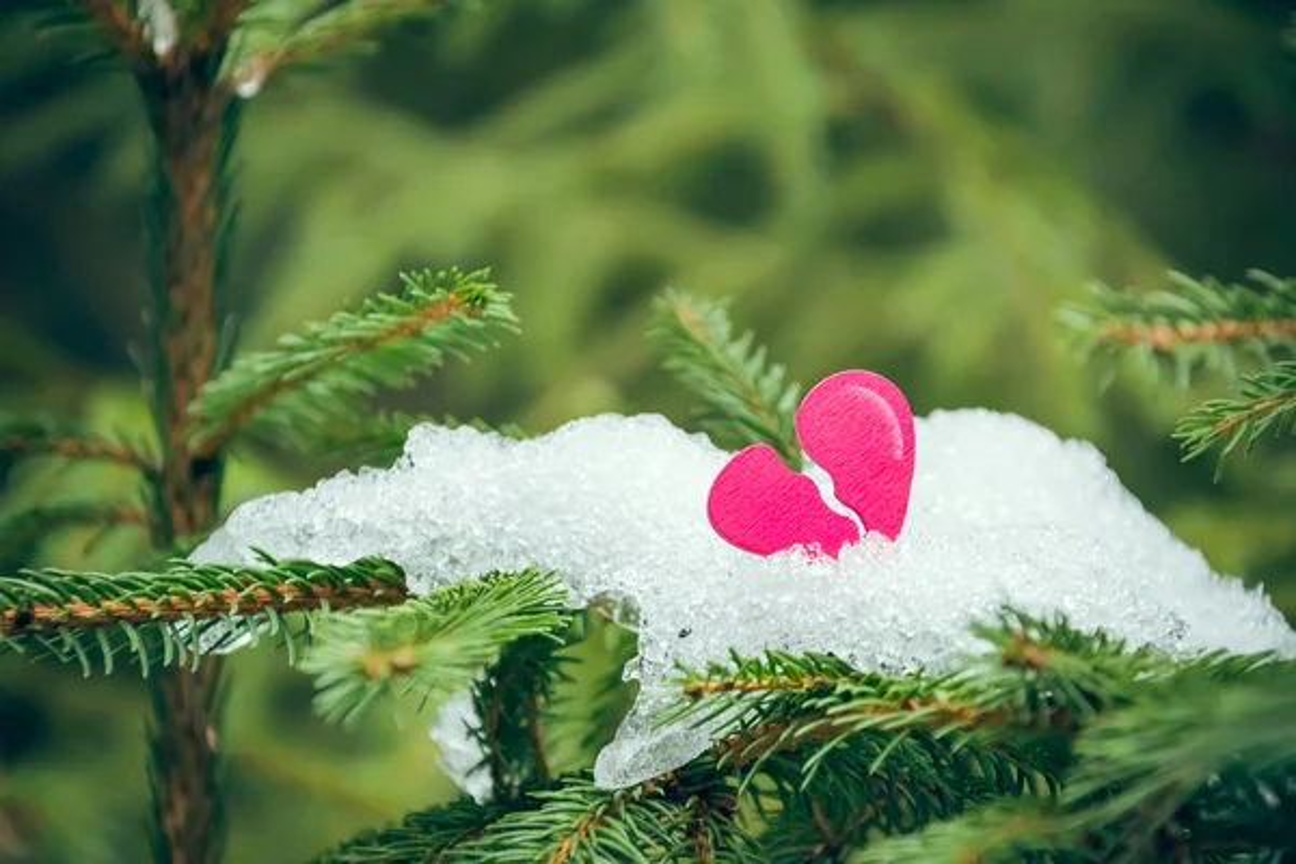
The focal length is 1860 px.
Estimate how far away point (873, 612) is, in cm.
37.9
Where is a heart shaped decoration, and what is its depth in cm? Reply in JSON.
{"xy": [852, 463], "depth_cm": 40.1}
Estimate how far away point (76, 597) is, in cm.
36.7
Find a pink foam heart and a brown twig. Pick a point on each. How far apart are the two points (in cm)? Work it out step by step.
Pink foam heart: at (862, 446), depth ≈ 40.3 cm
Brown twig: at (320, 368), depth ≈ 43.1 cm
Difference across the image ≈ 12.4 cm
Depth difference = 43.1 − 40.3 = 2.8 cm
Distance = √(difference across the image² + depth difference²) = √(12.4² + 2.8²) = 12.7 cm
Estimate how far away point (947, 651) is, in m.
0.37
